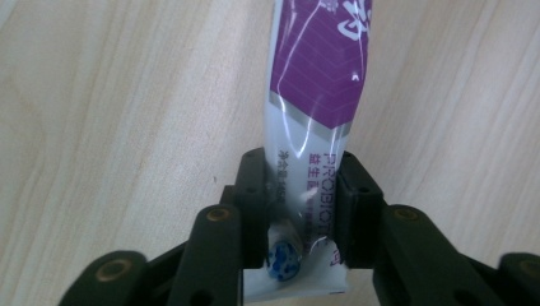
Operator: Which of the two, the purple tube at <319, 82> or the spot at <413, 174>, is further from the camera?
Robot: spot at <413, 174>
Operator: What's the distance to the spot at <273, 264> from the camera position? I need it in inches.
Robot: 3.3
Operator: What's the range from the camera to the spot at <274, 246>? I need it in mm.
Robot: 84
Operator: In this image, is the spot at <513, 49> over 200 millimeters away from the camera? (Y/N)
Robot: N
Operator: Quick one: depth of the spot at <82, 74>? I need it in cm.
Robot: 11.6
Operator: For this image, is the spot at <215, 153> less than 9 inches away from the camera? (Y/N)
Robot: Y
